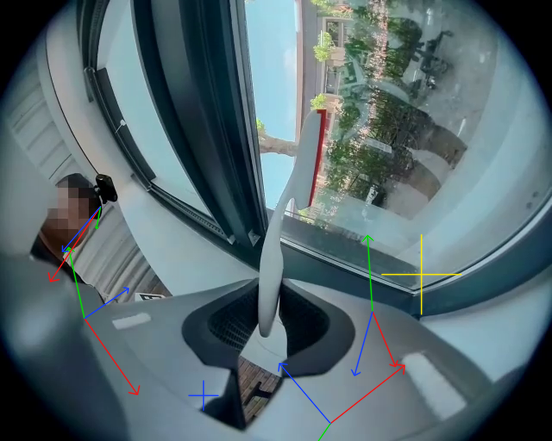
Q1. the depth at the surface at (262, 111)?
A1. ~18.5 centimetres.

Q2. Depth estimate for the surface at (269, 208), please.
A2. ~39.2 centimetres.

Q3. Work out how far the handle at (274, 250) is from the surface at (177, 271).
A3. ~53.2 centimetres.

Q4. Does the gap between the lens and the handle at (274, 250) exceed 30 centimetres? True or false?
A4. False.

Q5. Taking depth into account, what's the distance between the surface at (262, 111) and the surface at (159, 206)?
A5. ~84.9 centimetres.

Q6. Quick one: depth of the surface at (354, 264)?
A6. ~36.7 centimetres.

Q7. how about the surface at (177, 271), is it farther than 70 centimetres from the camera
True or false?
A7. False.

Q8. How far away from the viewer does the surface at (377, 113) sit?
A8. ~11.4 centimetres.

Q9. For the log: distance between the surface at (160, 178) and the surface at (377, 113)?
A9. ~104.6 centimetres.

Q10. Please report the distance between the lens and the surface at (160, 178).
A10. ~66.4 centimetres.

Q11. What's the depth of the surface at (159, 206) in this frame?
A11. ~64.7 centimetres.

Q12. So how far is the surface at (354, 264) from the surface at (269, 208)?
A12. ~32.7 centimetres.

